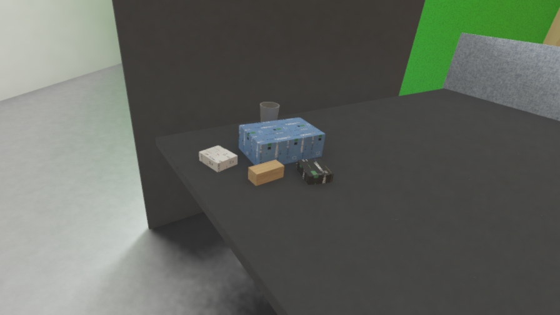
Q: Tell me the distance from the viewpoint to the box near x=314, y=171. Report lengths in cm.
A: 81.2 centimetres
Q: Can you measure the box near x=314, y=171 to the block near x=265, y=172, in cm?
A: 13.4 centimetres
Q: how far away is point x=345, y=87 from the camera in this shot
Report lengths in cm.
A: 186.4 centimetres
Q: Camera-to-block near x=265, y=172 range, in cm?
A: 77.9 centimetres
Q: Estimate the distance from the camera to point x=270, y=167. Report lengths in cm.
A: 79.6 centimetres
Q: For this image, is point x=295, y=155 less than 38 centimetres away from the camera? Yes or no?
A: no
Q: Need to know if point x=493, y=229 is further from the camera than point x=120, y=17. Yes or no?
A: no
